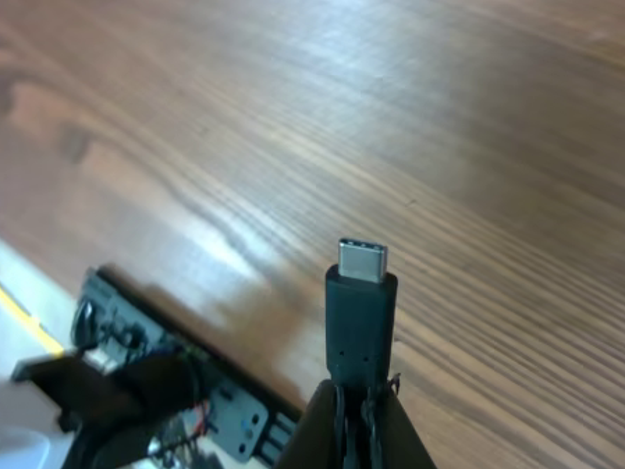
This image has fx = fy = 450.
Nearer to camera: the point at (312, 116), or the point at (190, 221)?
Should be the point at (312, 116).
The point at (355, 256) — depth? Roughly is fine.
Close to 83 millimetres.
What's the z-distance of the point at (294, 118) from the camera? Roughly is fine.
Estimated at 376 millimetres.
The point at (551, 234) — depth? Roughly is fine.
That's 295 millimetres.
